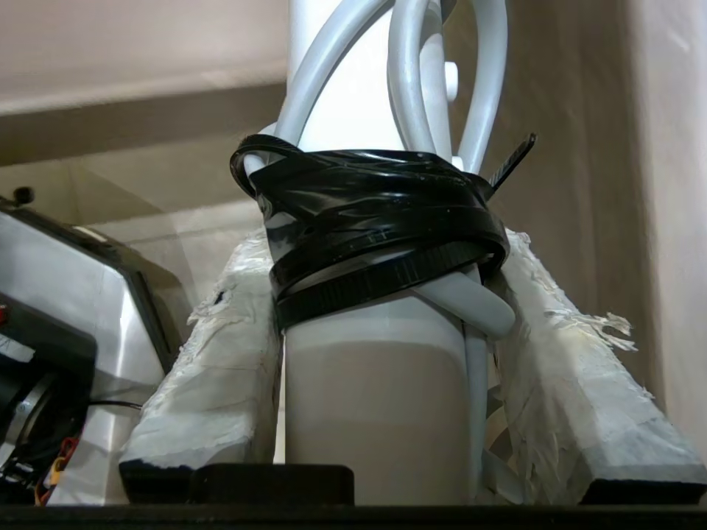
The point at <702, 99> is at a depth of 28.5 cm.
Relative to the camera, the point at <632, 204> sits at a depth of 29.7 cm.
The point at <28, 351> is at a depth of 58.3 cm.
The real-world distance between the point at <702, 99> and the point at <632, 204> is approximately 7.2 cm.
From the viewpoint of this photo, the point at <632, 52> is 28.9 cm away.
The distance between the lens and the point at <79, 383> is 59.5 cm.
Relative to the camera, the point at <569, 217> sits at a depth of 36.0 cm.
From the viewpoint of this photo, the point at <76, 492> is 58.1 cm away.
